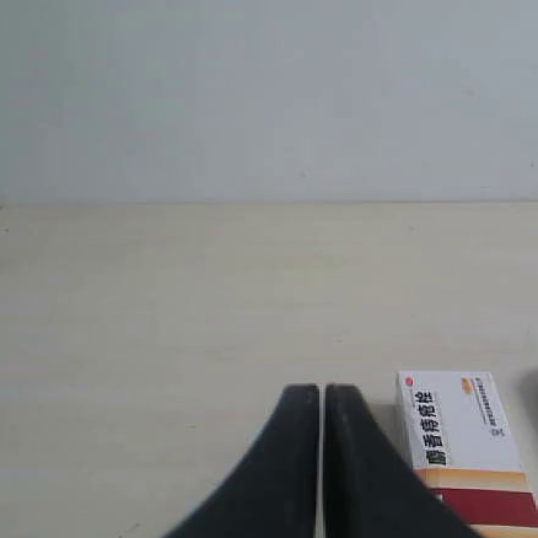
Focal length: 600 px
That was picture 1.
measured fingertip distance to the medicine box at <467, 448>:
19.9 centimetres
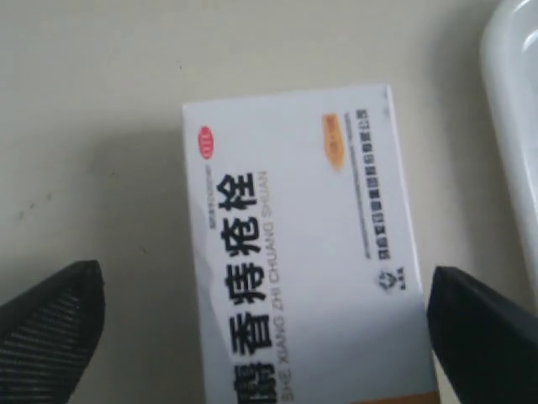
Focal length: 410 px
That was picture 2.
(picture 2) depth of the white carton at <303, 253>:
9.7 centimetres
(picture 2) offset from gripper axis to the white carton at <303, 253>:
right 0.7 centimetres / up 2.3 centimetres
